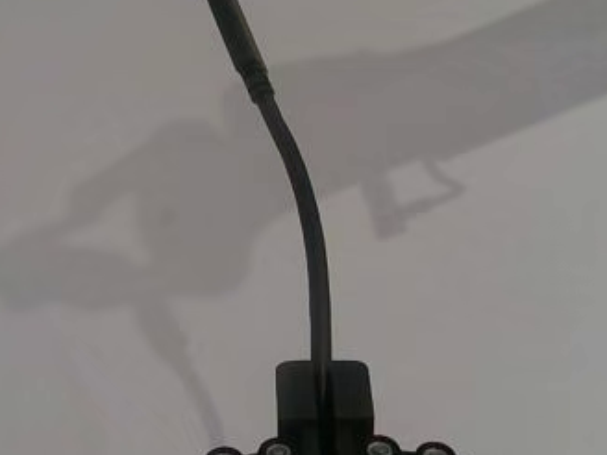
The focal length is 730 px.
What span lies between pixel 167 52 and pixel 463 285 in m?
0.230

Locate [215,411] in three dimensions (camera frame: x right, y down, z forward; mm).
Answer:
(-33, 69, 269)

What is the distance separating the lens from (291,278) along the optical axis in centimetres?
30.4

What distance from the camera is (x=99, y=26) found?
45.4 centimetres

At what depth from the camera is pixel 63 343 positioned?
29.9 cm

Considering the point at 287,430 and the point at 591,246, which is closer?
the point at 287,430

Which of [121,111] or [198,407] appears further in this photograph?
[121,111]

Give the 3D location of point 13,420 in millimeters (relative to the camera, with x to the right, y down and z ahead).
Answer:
(-115, 77, 281)

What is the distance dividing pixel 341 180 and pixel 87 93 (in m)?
0.164

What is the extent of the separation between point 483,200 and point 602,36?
122 millimetres

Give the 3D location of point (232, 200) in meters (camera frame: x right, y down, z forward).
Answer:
(-0.033, -0.012, 0.338)

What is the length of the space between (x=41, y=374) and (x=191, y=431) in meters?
0.072

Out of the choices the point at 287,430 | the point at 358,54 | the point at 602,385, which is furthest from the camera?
the point at 358,54

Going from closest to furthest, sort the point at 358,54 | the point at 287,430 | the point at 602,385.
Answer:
the point at 287,430 < the point at 602,385 < the point at 358,54

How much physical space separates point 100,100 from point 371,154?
157mm

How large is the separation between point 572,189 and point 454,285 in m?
0.070

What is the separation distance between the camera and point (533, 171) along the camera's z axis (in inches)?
12.61

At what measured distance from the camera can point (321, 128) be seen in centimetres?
35.8

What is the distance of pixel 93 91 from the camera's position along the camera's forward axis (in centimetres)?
40.8

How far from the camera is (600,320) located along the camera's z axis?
0.884 feet

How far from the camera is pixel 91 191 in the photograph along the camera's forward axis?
0.356 m

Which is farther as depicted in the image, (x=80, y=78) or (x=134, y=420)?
(x=80, y=78)

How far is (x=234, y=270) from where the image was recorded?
31.0 cm
